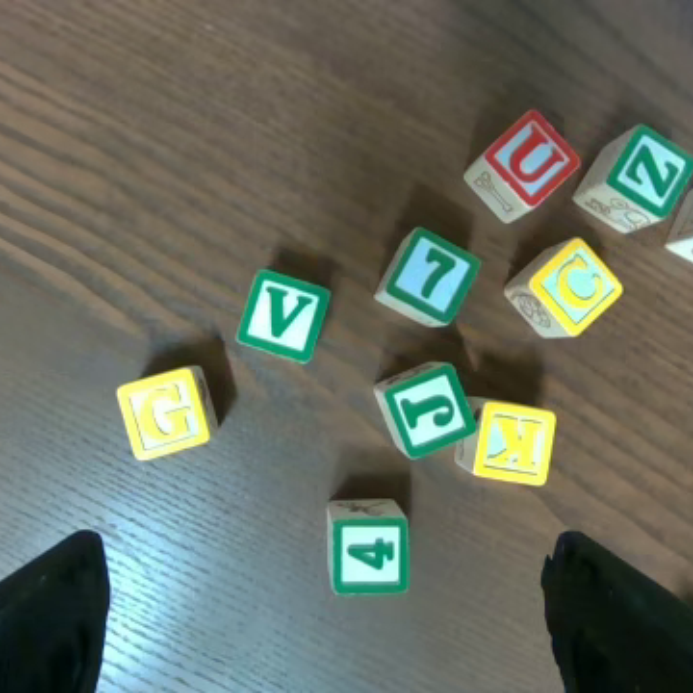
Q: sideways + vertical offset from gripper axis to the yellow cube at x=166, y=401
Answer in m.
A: Left by 0.060 metres, then down by 0.053 metres.
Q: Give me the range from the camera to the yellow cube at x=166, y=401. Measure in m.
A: 0.242 metres.
